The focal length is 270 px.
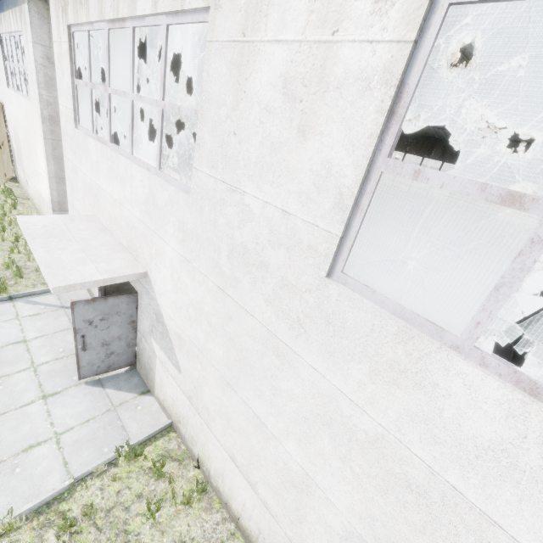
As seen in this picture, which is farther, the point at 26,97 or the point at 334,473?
the point at 26,97

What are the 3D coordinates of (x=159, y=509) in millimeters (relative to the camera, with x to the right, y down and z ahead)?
(-1878, 3975, 4535)

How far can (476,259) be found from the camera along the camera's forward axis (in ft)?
48.8

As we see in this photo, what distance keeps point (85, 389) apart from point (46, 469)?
1613 mm

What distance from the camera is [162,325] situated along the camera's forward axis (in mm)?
5301

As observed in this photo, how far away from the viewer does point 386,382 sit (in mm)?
2301

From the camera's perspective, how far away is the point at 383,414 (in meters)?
2.38

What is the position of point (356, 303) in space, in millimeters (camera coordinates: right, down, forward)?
(742, 277, 2363)

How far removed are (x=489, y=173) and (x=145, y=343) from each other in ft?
56.9

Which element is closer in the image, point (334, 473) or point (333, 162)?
point (333, 162)

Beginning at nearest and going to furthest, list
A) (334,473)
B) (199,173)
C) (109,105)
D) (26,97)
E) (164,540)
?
(334,473) < (199,173) < (164,540) < (109,105) < (26,97)

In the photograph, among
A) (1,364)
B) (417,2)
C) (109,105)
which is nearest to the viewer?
(417,2)

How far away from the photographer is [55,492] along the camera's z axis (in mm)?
4367

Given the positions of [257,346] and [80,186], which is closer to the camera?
[257,346]

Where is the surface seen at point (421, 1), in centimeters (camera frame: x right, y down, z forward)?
(94, -169, 170)

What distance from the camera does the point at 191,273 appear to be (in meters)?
4.21

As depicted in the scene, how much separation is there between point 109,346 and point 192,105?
8606mm

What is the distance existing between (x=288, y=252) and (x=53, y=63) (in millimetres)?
11619

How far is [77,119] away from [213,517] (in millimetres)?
9234

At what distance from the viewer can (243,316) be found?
11.4 feet

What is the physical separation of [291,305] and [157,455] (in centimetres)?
470

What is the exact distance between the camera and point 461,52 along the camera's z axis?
624 cm

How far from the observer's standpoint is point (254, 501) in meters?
4.09
